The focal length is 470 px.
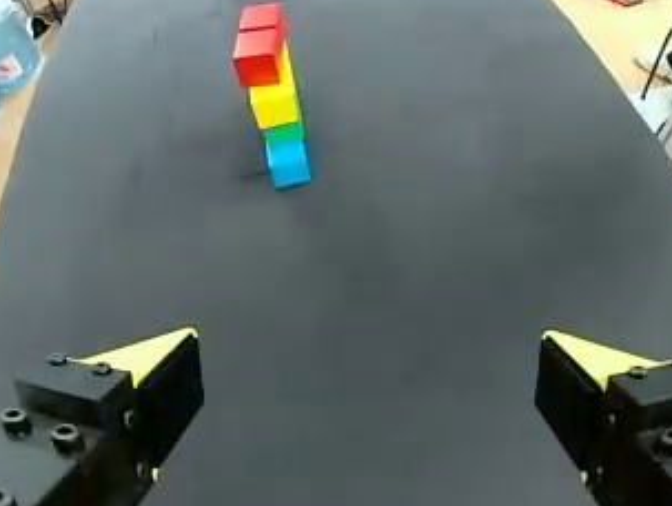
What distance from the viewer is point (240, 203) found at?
0.39m

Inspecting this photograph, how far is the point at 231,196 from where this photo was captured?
1.302ft

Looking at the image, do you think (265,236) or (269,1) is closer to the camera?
(265,236)

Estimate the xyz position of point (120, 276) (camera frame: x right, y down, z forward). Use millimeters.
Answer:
(-184, 26, 373)

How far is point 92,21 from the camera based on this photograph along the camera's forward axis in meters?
0.57

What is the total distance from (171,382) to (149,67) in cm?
50.1

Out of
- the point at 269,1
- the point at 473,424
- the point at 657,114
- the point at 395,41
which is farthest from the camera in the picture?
the point at 657,114

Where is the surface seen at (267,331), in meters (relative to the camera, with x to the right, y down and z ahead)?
(-0.050, 0.059, 0.339)

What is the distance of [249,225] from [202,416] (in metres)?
0.16

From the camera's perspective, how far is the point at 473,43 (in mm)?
451

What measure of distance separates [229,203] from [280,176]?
2.06 inches

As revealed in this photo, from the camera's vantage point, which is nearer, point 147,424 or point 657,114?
point 147,424

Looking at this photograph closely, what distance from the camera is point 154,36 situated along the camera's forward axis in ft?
1.72

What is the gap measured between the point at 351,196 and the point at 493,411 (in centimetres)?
20.3

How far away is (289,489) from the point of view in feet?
0.94

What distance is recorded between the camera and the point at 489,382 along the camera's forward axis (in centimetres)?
30.3

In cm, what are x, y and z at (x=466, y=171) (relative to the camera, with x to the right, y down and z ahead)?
(11.1, -6.7, 38.1)

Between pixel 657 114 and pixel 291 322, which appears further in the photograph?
pixel 657 114

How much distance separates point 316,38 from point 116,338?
0.37 m

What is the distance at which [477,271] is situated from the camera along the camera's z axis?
341mm

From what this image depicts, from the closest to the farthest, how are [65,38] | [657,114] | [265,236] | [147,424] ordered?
[147,424], [265,236], [65,38], [657,114]

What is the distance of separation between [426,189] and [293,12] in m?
0.30

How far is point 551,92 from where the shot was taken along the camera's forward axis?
40.9 cm
